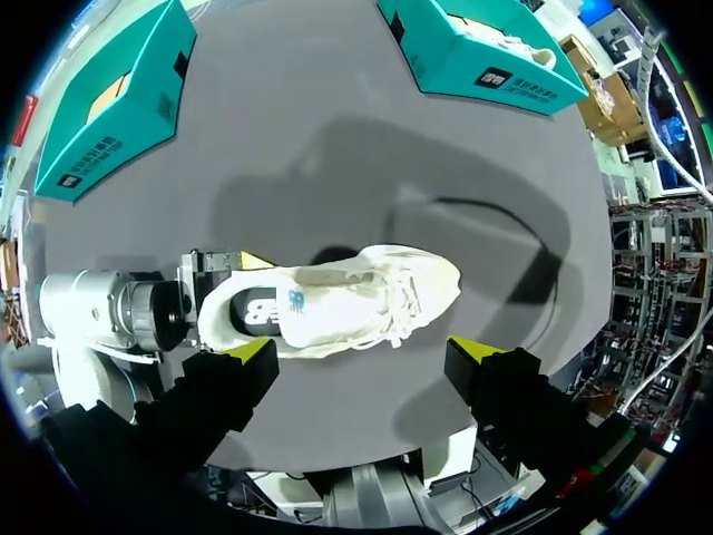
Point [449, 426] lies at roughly 32.9 centimetres from the camera.
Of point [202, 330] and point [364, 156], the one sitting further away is point [364, 156].
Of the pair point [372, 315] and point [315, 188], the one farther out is point [315, 188].
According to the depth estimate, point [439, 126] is 30.9 centimetres from the camera.
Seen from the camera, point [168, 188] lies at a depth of 25.2 centimetres.
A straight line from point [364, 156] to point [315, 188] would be 7.8 centimetres long.
